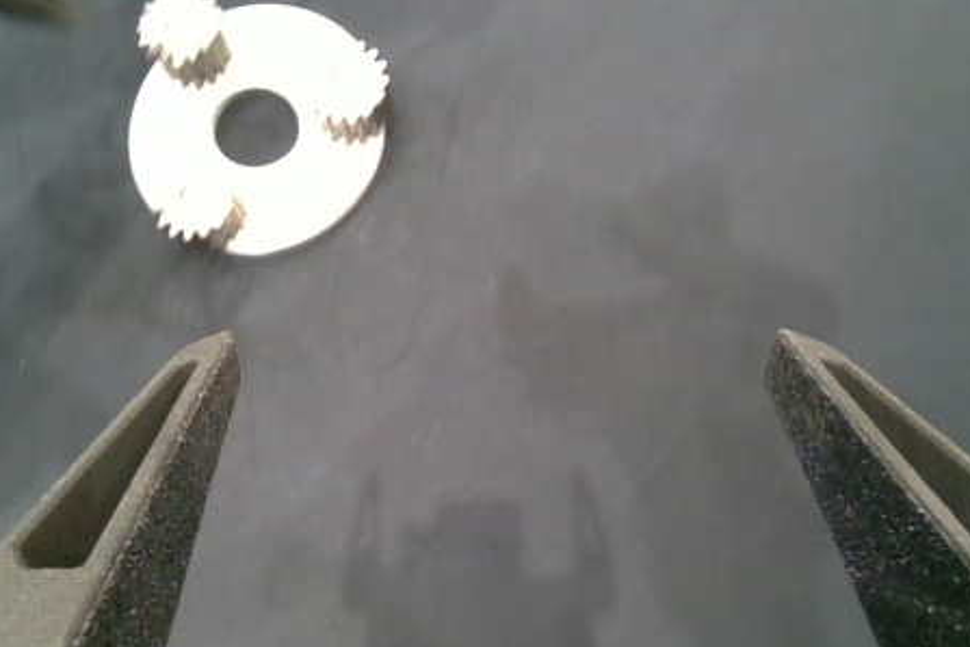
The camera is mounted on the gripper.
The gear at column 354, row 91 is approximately 30 mm in width.
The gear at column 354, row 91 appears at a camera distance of 364 mm.
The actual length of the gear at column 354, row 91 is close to 52 mm.
